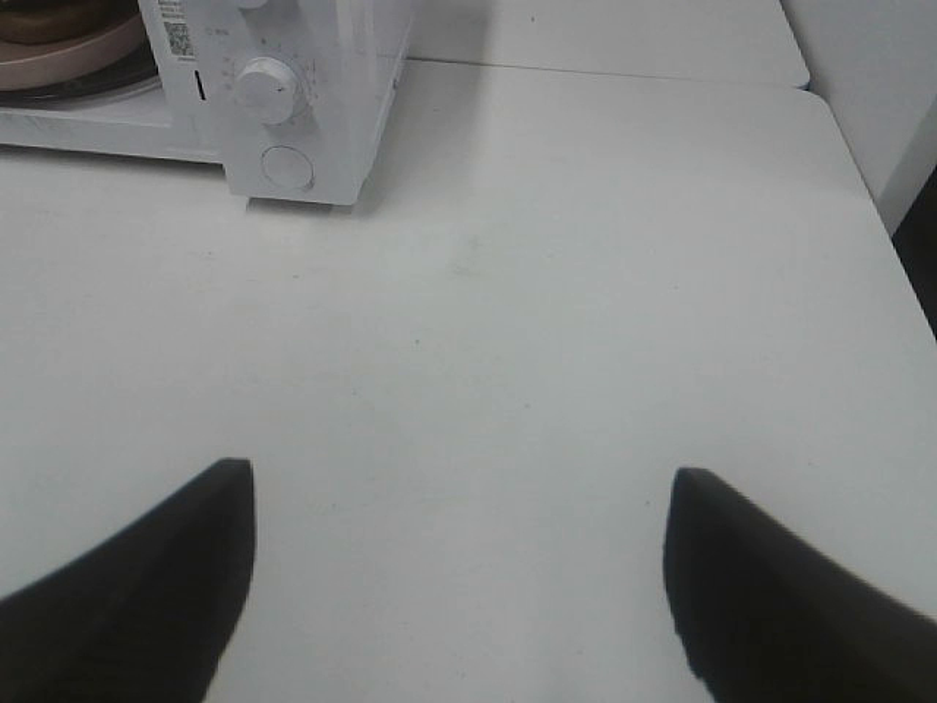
1. Which way should the camera turn, right or left, for the round timer knob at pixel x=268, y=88 to leave the frame before whatever is at the centre of the current view does?
right
2. If this image were spun half a turn, would the gripper appear right of the round timer knob?
no
3. If I nudge the round button at pixel x=287, y=167 horizontally to increase its separation from the gripper, does it move left or right?
left
